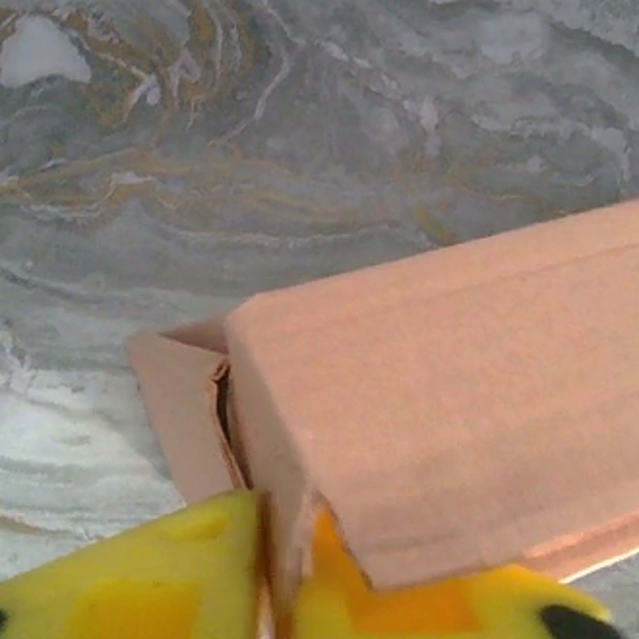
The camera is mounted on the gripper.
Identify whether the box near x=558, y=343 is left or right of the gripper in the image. right
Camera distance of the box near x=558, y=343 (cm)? 8.6
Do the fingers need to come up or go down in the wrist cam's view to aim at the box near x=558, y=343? up
